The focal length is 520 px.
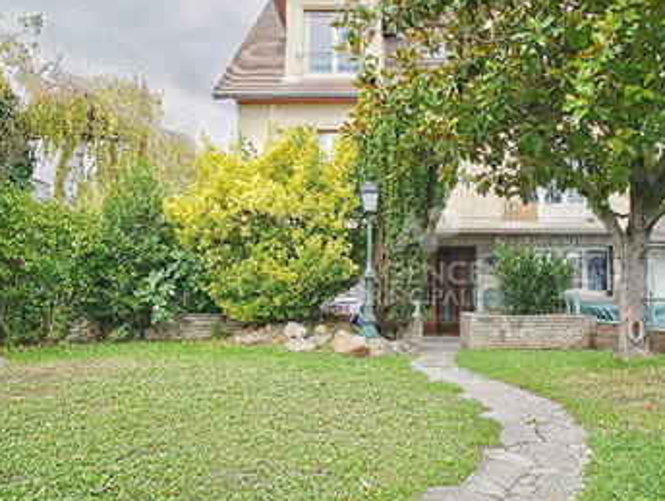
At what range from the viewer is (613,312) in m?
11.3

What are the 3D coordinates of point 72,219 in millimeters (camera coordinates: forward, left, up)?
(10283, 4468, 527)

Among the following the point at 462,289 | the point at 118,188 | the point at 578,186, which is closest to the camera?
the point at 578,186

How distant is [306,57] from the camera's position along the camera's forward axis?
1525 centimetres

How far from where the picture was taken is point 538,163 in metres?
7.58

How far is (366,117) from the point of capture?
7959 mm

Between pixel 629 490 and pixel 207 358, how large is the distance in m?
6.79

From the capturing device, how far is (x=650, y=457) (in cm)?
355

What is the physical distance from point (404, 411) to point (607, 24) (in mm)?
4396

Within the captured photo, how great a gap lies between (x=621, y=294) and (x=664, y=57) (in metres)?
3.99

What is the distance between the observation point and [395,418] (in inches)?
202

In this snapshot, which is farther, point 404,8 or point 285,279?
point 285,279

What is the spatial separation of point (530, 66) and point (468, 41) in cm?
117

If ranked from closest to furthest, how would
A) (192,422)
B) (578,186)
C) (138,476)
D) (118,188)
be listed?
1. (138,476)
2. (192,422)
3. (578,186)
4. (118,188)

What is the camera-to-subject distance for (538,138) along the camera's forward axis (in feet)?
20.2

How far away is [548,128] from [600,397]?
333cm

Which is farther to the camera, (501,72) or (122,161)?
(122,161)

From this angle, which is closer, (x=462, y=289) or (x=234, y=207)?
(x=234, y=207)

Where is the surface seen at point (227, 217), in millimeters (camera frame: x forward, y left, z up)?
(10367, 1872, 603)

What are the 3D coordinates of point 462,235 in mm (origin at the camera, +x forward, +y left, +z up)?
(15260, -3970, 461)

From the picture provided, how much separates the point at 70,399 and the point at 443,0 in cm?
616

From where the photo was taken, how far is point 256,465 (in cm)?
385

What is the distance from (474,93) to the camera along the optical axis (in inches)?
244
